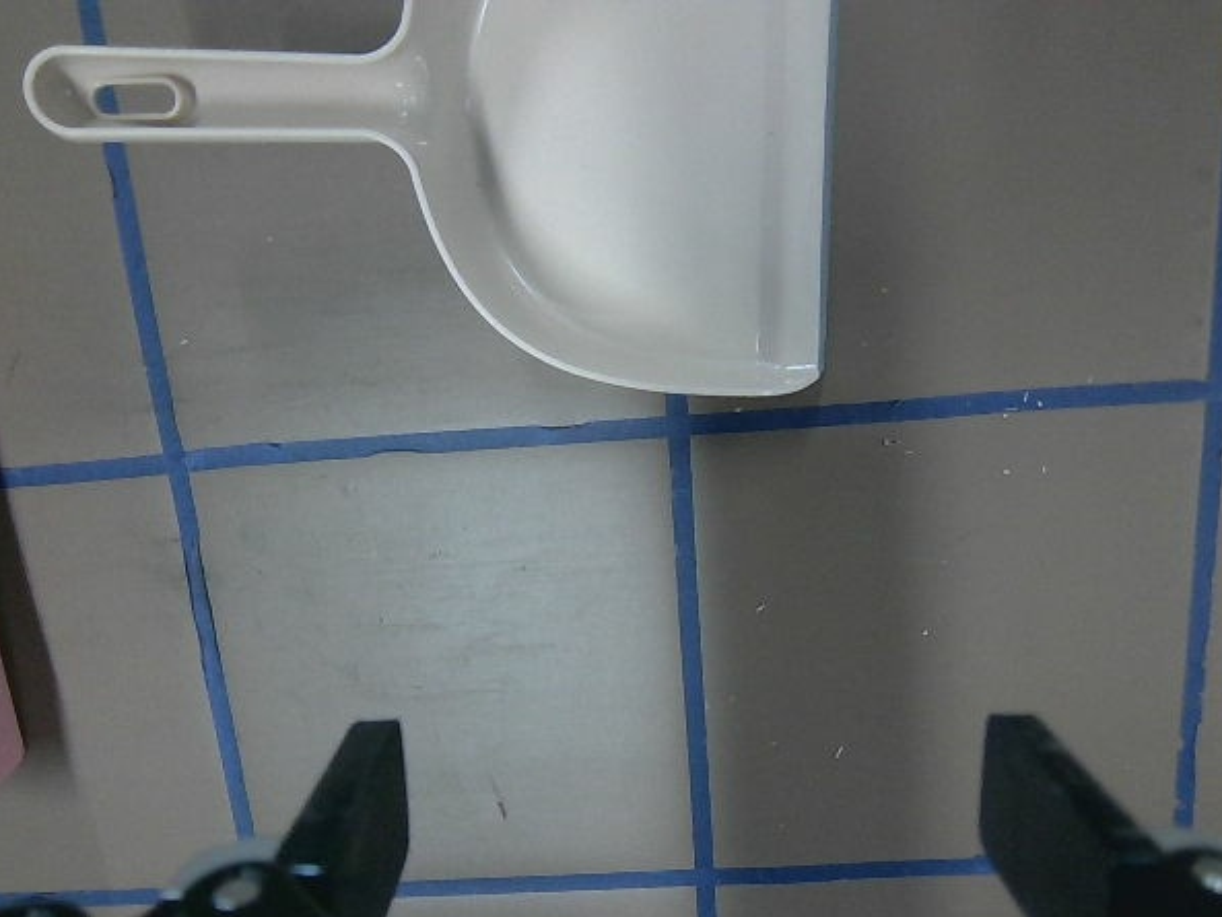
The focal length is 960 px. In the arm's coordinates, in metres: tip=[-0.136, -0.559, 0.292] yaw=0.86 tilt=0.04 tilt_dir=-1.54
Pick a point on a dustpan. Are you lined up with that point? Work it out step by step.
Dustpan: pixel (629, 186)
Spot straight below the gripper: (683, 428)
Offset right in the image ≈ -0.022 m
Offset up in the image ≈ 0.107 m
Image right, in the arm's axes = (cos(yaw), sin(yaw)) = (cos(0.86), sin(0.86)) = (0.652, 0.758)
Image up, in the arm's axes = (-sin(yaw), cos(yaw)) = (-0.758, 0.652)
Move = offset right · image right + offset up · image up = -0.022 · (0.652, 0.758) + 0.107 · (-0.758, 0.652) = (-0.095, 0.053) m
Goal = tip + move = (-0.136, -0.559) + (-0.095, 0.053) = (-0.231, -0.506) m
Distance to move = √((-0.095)² + 0.053²) = 0.109 m
Lined up (within 0.02 m)? 0.109 ≥ 0.02, so no
